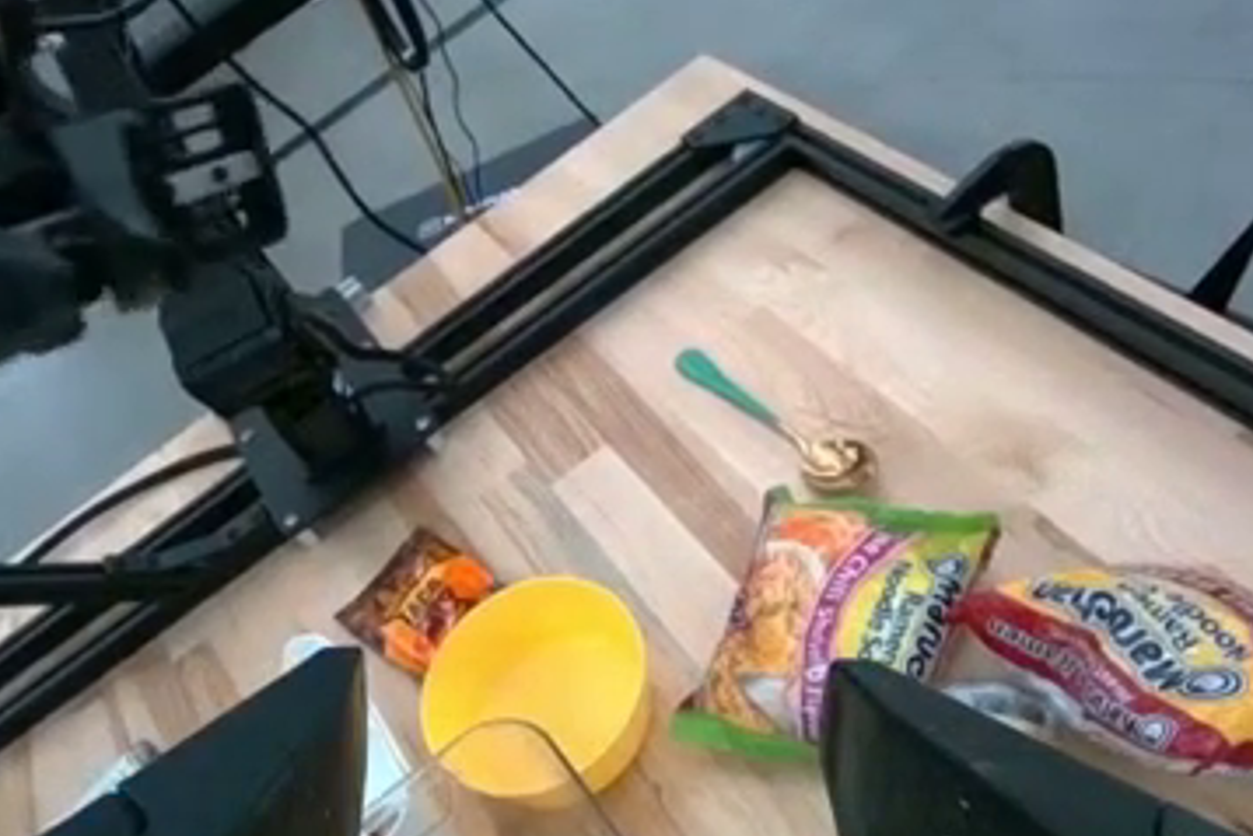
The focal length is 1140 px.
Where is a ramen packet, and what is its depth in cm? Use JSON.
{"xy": [862, 571], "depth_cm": 52.3}
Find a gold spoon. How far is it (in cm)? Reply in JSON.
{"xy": [831, 456], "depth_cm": 60.7}
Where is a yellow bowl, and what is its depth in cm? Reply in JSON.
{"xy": [544, 659], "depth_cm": 59.5}
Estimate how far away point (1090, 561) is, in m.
0.53
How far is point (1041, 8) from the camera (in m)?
2.11
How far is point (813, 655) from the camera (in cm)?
50.8
